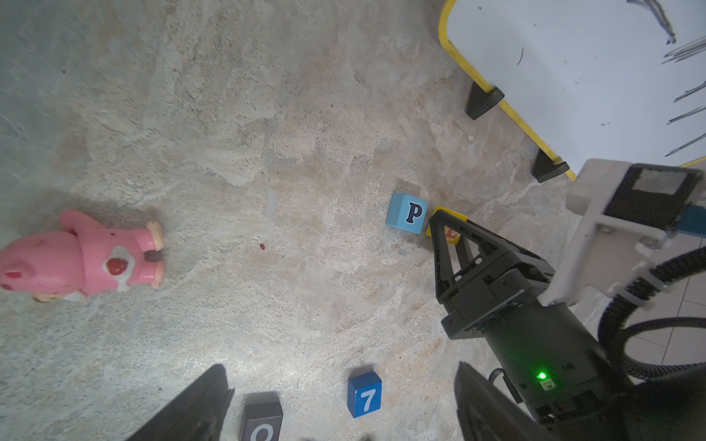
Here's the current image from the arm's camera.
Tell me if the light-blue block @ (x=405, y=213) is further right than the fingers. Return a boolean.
true
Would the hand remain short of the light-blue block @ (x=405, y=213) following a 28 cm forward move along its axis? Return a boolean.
false
